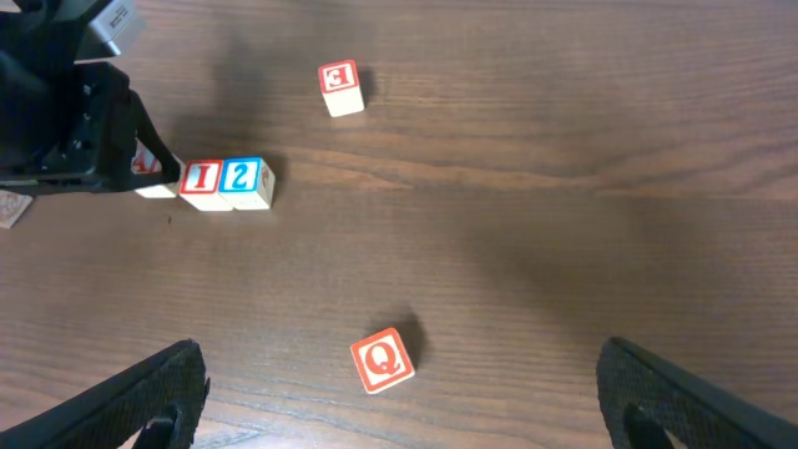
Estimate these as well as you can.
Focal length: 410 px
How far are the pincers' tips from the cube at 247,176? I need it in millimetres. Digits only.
241
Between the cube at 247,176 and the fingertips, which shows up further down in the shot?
the fingertips
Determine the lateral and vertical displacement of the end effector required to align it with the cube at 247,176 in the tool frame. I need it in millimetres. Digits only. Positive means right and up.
[-110, -22]
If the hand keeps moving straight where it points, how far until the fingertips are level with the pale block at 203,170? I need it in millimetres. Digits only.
220
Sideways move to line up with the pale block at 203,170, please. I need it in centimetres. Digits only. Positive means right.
-14.6
